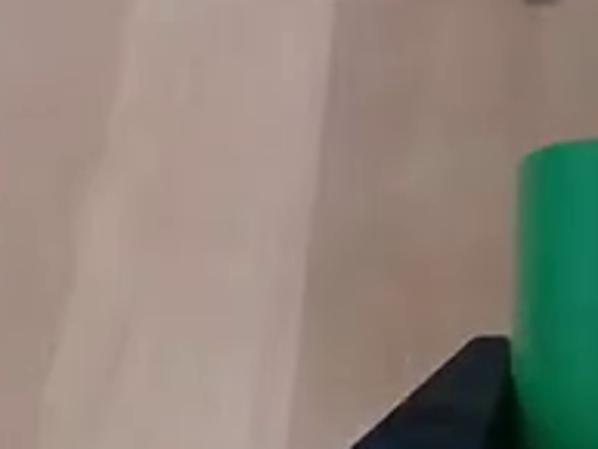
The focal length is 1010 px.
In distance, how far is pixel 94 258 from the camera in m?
0.217

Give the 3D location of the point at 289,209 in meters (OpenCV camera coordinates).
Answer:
(-0.001, -0.003, 0.213)

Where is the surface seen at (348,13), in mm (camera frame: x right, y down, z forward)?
(12, -48, 235)

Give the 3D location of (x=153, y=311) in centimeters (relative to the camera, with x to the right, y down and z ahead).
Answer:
(-2.7, 1.7, 20.8)

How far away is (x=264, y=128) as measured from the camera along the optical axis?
0.735 ft

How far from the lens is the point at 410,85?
0.222 meters

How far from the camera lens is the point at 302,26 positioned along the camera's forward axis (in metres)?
0.236

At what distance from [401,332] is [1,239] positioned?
0.085 m

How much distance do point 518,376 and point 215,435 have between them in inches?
4.43

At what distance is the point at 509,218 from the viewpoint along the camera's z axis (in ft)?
0.657

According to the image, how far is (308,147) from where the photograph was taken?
0.219m

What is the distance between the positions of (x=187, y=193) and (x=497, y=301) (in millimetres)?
69

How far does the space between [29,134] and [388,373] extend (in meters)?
0.098

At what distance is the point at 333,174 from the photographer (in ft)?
0.704

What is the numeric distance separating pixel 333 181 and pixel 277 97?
0.026m

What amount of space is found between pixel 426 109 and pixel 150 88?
0.061 metres

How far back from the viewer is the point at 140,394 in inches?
7.88

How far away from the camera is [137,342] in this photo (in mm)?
206
